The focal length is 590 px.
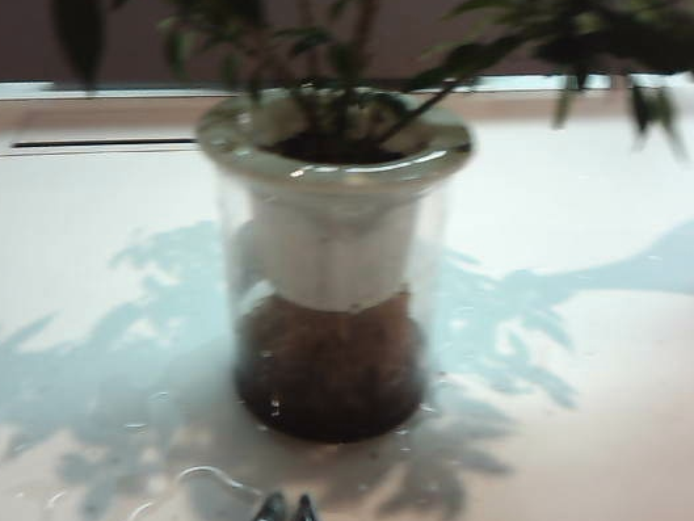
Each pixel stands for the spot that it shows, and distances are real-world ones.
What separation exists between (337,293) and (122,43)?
0.518 m

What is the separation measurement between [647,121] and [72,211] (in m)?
0.396

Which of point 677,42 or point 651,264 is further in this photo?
point 651,264

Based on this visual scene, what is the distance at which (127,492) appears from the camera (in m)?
0.251

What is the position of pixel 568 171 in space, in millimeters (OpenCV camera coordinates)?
(206, -83, 557)

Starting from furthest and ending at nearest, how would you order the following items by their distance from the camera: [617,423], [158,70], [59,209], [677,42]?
[158,70] → [59,209] → [617,423] → [677,42]

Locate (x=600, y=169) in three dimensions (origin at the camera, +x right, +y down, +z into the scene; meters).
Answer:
(0.237, -0.085, 0.562)

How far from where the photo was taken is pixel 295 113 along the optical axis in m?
0.260

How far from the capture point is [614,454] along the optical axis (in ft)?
0.913

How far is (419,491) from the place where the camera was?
0.257 meters

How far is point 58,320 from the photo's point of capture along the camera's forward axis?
34.6cm

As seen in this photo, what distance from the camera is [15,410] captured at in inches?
11.33

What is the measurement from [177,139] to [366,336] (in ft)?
1.305

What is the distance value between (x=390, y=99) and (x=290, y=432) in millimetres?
158

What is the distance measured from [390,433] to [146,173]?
34.3 centimetres

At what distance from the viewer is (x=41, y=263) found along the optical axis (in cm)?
39.7

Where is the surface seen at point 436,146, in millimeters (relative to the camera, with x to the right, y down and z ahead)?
(35, -44, 232)

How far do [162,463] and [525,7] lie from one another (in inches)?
9.56

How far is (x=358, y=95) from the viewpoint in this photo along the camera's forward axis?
0.250 m

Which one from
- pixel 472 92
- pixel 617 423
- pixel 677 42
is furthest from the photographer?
pixel 472 92

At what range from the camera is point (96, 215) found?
0.452 meters

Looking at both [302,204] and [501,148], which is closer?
[302,204]

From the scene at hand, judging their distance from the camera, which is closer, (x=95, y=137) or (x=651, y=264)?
(x=651, y=264)
